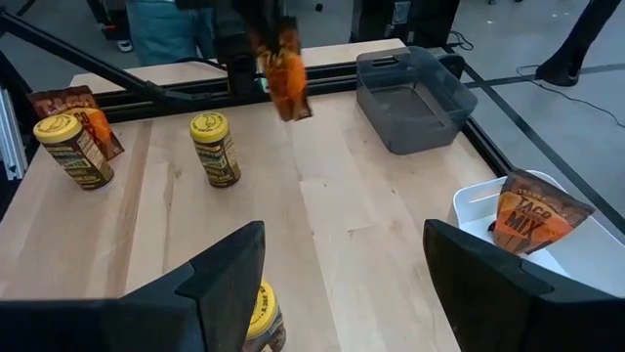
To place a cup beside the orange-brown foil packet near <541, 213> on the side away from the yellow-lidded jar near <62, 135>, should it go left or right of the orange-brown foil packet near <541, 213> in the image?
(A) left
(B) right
B
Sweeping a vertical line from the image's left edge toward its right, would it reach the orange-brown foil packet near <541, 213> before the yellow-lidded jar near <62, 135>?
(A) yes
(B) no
B
